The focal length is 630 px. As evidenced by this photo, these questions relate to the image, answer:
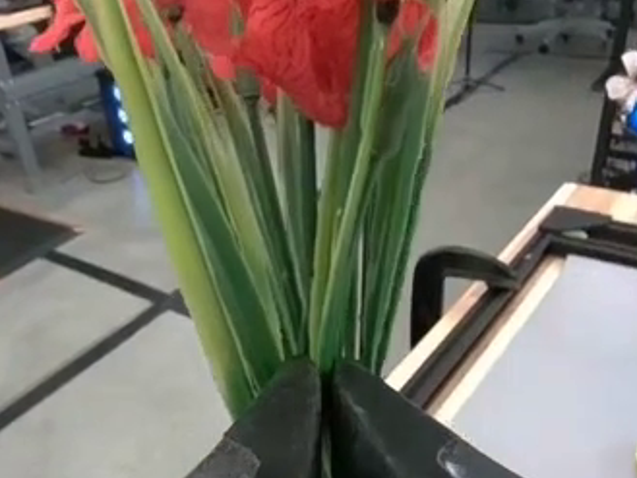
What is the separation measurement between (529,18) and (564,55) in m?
0.360

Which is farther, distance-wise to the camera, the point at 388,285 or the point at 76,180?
the point at 76,180

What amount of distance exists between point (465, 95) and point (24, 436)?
321.2 cm

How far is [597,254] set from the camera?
67.4cm

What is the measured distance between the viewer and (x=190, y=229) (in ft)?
0.356

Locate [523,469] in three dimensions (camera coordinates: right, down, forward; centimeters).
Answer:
(14.2, 16.1, 43.9)

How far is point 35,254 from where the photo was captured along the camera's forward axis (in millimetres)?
2585

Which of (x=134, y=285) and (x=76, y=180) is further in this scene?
(x=76, y=180)

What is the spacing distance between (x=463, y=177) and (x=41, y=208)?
2033 mm

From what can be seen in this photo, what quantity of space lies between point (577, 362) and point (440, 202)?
2265 millimetres

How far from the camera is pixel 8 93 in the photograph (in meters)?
3.000

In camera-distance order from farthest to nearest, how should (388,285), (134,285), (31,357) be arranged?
1. (134,285)
2. (31,357)
3. (388,285)

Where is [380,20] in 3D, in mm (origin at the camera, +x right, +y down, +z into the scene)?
(9, -33, 99)

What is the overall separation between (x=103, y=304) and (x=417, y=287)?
1.807 m

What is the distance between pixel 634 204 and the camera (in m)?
0.775

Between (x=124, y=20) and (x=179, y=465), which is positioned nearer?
(x=124, y=20)

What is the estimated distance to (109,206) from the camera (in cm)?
297.8

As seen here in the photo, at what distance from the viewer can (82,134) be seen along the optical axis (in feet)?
11.852

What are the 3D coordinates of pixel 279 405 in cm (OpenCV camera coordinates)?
(-0.5, 2.2, 8.3)

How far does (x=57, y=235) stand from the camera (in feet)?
8.991

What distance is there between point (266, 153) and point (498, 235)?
246.4 centimetres

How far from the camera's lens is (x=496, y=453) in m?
0.452

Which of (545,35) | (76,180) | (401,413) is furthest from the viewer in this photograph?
(545,35)
